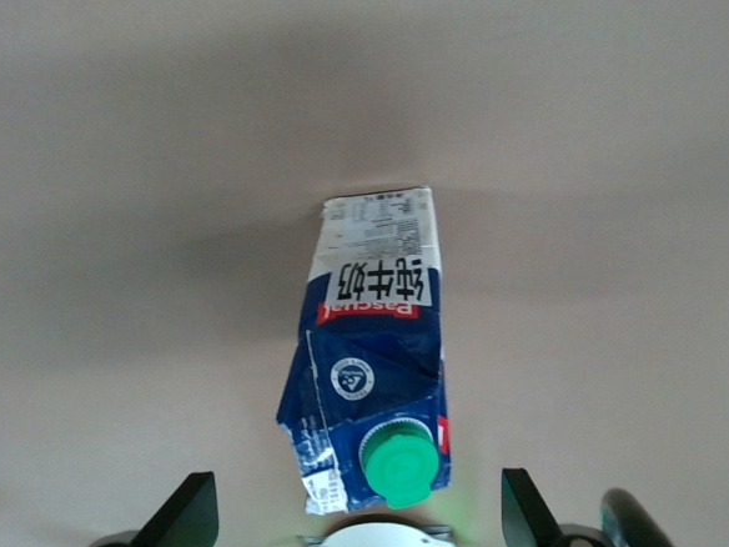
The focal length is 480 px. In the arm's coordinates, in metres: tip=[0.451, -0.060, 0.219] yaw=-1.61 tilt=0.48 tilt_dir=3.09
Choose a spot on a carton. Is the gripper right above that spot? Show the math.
Carton: at (371, 362)
Going straight down, the gripper lands at: (362, 413)
Offset right in the picture ≈ 0.003 m
Offset up in the picture ≈ 0.007 m
Picture right, in the arm's axes = (cos(yaw), sin(yaw)) = (cos(-1.61), sin(-1.61)) = (-0.039, -0.999)
Picture up, in the arm's axes = (-sin(yaw), cos(yaw)) = (0.999, -0.039)
Move = offset right × picture right + offset up × picture up = 0.003 × (-0.039, -0.999) + 0.007 × (0.999, -0.039) = (0.007, -0.003) m
Goal = tip + move = (0.451, -0.060) + (0.007, -0.003) = (0.458, -0.063) m
Distance to move = √(0.007² + (-0.003)²) = 0.008 m
Lined up (within 0.02 m)? 0.008 < 0.02, so yes
